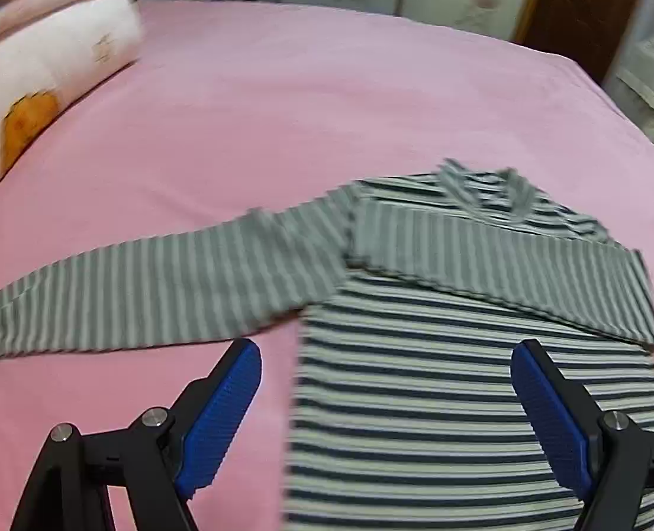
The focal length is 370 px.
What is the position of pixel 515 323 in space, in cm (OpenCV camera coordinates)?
(20.5, 6.6, 36.2)

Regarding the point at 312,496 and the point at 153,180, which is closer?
the point at 312,496

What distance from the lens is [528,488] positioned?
0.25 metres

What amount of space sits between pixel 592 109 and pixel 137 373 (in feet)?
4.22

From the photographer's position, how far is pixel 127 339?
0.34 meters

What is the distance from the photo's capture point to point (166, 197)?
0.47 meters

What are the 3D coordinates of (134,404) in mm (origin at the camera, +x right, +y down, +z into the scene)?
(-186, 131, 294)

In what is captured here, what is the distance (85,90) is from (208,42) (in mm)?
426

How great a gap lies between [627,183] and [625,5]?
115.84 inches

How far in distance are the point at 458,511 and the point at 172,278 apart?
36.6 cm

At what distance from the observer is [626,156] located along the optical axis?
0.66 m

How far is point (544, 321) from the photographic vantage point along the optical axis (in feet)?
1.19

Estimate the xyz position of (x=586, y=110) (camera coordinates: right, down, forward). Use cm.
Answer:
(76.6, -46.6, 82.3)

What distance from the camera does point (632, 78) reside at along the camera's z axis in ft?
4.35

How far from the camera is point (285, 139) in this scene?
574 mm

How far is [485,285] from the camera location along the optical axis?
15.29 inches

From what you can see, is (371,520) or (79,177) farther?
(79,177)

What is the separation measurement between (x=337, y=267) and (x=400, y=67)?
2.321ft

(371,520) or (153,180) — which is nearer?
(371,520)

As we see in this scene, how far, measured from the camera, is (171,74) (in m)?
0.75

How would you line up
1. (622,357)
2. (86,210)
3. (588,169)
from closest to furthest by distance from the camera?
(622,357), (86,210), (588,169)

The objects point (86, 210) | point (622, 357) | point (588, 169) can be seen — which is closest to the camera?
point (622, 357)

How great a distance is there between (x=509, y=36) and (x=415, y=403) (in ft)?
7.90
